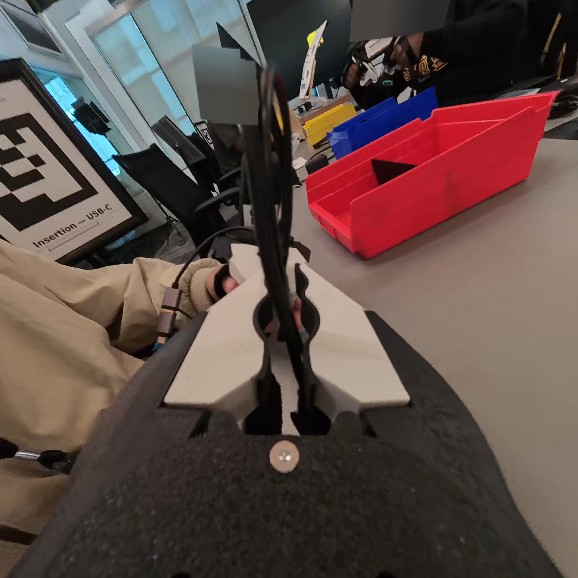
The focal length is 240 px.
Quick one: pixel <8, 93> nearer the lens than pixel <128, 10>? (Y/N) Y.
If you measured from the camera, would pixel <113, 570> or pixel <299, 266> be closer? Pixel <113, 570>.
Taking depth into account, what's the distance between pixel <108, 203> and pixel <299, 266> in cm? 59.3 centimetres.
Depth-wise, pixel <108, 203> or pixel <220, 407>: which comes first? Pixel <220, 407>.
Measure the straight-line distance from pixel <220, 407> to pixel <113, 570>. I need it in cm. 3.0 centimetres.
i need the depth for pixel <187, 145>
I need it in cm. 160.9 centimetres.
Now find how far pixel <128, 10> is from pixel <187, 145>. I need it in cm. 387.8 centimetres.
